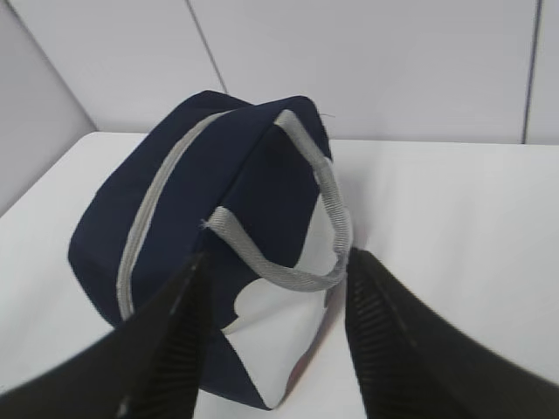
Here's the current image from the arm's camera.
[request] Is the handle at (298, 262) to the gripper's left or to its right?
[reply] right
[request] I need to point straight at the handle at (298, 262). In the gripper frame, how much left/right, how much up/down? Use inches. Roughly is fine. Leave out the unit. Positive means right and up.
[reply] 1, -5
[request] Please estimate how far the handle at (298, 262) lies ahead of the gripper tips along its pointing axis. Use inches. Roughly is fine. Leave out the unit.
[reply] 8
